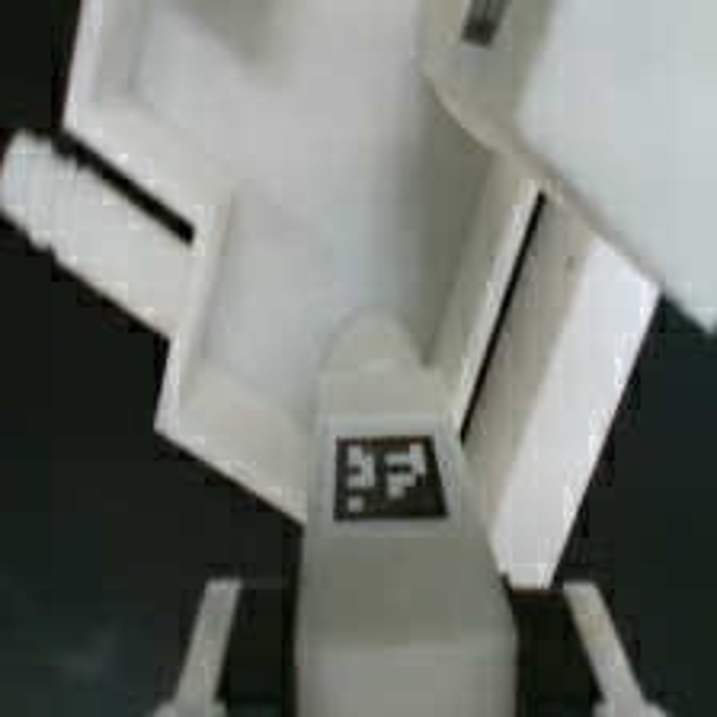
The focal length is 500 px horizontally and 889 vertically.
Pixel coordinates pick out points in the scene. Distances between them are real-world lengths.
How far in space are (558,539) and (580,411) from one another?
2.2 cm

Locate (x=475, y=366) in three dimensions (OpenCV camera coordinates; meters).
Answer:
(0.029, 0.002, 0.131)

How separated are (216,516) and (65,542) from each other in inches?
1.90

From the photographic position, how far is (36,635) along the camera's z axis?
0.558 feet

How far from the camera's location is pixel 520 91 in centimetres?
5.9

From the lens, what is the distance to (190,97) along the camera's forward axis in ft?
0.45

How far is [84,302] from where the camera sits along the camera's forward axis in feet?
0.49

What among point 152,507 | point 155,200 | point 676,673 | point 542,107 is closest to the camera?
point 542,107

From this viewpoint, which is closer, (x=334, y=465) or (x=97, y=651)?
(x=334, y=465)

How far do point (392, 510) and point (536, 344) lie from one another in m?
0.08

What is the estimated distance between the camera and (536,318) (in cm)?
14.5

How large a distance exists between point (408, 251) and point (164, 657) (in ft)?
0.38

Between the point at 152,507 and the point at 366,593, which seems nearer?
the point at 366,593

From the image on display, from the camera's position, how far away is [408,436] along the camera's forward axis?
0.305 ft

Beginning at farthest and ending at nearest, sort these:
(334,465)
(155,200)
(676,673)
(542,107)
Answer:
(676,673)
(155,200)
(334,465)
(542,107)

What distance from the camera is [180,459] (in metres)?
0.16

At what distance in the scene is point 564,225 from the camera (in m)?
0.14

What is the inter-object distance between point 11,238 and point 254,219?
6.9cm

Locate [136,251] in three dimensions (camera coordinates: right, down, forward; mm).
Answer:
(-58, -14, 128)

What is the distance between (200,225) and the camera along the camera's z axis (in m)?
0.12

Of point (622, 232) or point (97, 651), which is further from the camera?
point (97, 651)

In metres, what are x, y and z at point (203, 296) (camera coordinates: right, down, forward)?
(-0.041, -0.008, 0.130)

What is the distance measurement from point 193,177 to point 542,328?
0.312 feet
